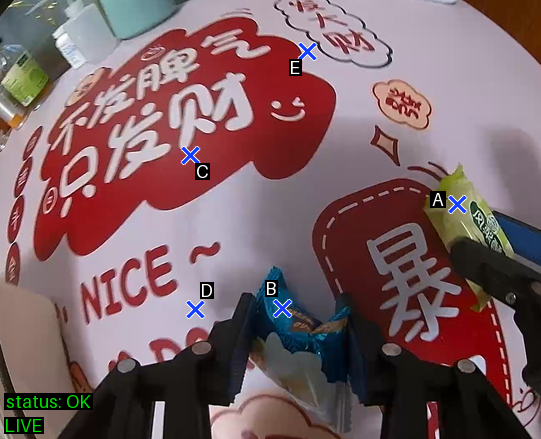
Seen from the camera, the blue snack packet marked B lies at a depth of 4.2 inches.
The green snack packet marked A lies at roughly 3.8 inches from the camera.
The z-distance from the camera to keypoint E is 8.1 inches.
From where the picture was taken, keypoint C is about 6.9 inches away.
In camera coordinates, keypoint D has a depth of 5.4 inches.
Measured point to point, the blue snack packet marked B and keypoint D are 2.3 inches apart.
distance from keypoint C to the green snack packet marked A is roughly 6.7 inches
